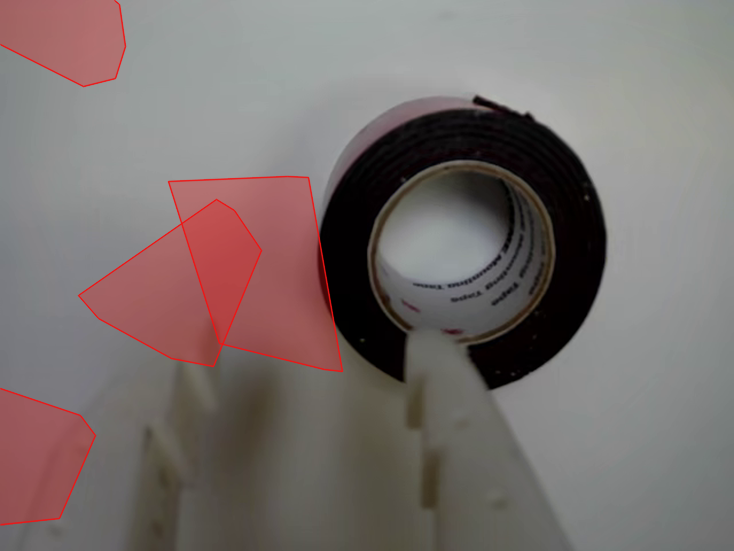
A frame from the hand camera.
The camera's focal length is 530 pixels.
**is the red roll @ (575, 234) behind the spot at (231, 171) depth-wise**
No

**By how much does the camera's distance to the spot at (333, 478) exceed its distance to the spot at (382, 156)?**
Around 52 millimetres

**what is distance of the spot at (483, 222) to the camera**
Around 151 millimetres

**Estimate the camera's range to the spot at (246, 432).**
Around 165 millimetres

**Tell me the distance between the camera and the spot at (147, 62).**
Around 144 millimetres

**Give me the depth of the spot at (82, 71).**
Around 144 millimetres

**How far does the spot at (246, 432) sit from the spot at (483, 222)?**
Around 102 millimetres

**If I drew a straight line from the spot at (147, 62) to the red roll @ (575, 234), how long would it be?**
Around 133 millimetres

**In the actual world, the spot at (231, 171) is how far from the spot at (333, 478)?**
Around 106 millimetres

